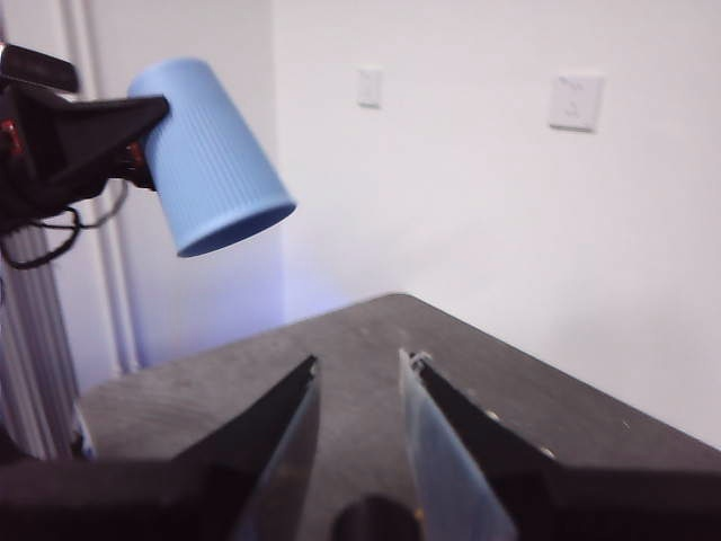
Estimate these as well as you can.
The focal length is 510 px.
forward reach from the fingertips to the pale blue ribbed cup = 16.5 cm
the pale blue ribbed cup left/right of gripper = left
